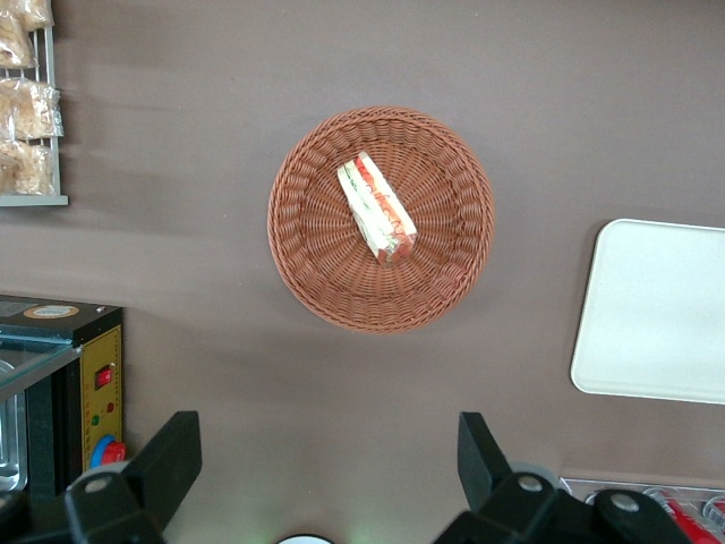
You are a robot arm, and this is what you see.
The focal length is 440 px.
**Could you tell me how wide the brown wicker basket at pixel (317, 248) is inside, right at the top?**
10.8 inches.

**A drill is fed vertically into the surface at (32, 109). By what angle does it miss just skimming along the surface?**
77°.

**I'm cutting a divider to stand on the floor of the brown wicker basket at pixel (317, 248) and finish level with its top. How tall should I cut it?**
1.9 inches.

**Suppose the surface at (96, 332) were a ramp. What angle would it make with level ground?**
88°.

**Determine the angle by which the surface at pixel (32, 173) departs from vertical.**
73°.

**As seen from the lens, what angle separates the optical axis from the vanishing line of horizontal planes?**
80°.

